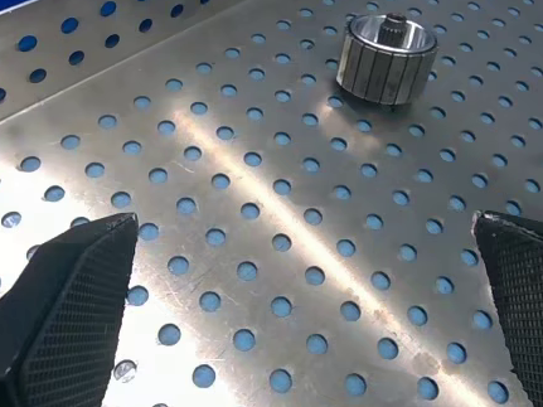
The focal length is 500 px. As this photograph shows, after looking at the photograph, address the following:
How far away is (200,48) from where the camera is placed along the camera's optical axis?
21.8 cm

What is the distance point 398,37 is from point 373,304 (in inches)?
4.43

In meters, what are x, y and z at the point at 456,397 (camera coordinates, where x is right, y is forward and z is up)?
(0.057, 0.160, -0.060)

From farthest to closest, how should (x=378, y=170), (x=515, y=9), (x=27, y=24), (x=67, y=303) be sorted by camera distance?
(x=515, y=9), (x=378, y=170), (x=27, y=24), (x=67, y=303)

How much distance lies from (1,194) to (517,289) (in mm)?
157

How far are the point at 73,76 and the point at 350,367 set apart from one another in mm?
148

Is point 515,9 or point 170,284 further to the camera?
point 515,9

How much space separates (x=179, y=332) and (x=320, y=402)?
0.047 metres

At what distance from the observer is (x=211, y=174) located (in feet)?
0.612

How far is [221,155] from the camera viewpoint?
0.628 feet

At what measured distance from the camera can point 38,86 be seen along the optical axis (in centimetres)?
18.2

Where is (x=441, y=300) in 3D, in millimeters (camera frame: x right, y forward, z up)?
(59, 177, -33)

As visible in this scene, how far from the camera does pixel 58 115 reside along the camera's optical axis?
0.187 meters

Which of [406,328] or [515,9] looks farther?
[515,9]

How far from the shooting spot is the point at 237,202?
0.183 m

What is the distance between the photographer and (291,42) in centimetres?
23.1

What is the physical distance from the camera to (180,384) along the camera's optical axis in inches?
5.81

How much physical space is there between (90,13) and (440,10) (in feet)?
0.608

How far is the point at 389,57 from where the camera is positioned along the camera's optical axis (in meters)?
0.198

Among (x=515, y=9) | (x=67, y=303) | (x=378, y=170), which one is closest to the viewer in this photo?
(x=67, y=303)

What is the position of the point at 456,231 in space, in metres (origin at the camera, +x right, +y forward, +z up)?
(0.071, 0.194, -0.010)

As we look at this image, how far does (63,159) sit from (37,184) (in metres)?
0.013

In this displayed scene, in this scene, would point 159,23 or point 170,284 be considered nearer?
point 170,284
